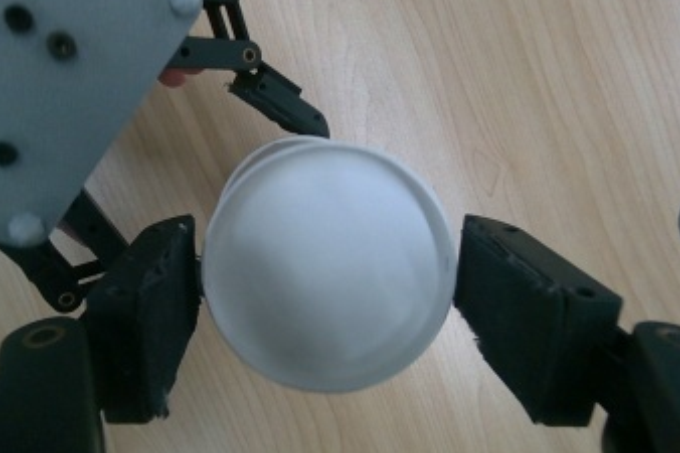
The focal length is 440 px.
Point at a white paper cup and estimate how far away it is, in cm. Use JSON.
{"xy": [328, 258], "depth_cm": 9.0}
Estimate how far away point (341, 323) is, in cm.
9.2
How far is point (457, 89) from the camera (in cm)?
27.1
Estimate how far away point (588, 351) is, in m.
0.068
